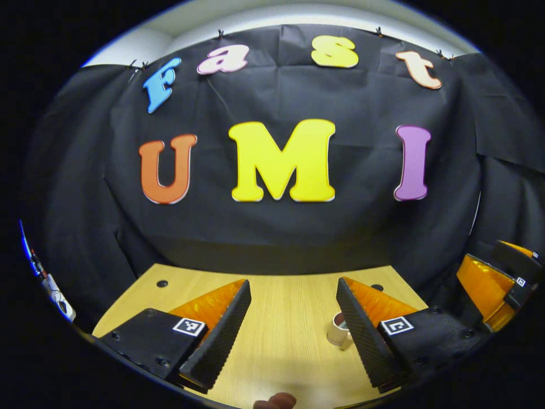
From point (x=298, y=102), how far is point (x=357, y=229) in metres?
0.322 m
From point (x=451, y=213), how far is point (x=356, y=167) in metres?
0.322 m
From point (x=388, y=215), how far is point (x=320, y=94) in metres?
0.325 m
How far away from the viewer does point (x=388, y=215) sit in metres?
0.337 m
